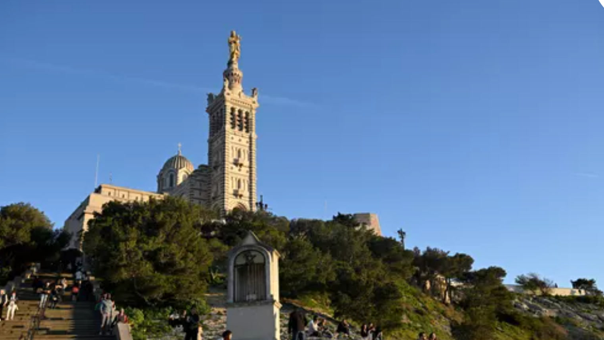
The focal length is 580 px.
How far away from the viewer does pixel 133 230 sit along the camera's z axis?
3080 cm

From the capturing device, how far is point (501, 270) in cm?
6377

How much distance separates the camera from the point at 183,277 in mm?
29574

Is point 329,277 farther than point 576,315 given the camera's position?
No

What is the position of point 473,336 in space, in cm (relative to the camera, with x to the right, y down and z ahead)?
(855, 827, 2871)

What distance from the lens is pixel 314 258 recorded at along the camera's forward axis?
118 feet

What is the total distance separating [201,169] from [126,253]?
168ft

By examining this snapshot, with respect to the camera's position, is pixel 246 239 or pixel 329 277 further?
pixel 329 277

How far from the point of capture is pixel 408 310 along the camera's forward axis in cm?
4661

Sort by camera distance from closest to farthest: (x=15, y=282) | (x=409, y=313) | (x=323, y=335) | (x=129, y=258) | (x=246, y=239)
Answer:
(x=246, y=239)
(x=323, y=335)
(x=129, y=258)
(x=15, y=282)
(x=409, y=313)

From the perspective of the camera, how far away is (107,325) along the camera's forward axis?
21.5 meters

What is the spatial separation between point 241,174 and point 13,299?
181 ft

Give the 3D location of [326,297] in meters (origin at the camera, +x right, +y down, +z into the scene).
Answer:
(1.62, 8.45, 38.77)

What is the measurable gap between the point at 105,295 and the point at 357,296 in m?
14.0

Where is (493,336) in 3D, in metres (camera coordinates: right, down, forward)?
(10.63, 9.24, 32.04)

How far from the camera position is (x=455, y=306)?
2406 inches

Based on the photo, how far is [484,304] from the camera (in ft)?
150

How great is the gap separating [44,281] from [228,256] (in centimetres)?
2138

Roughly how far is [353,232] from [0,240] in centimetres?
2909

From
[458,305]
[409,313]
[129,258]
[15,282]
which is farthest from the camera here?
[458,305]

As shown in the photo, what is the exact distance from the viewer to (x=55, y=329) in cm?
2181

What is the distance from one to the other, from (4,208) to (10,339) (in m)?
27.1

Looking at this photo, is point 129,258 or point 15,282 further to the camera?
point 15,282
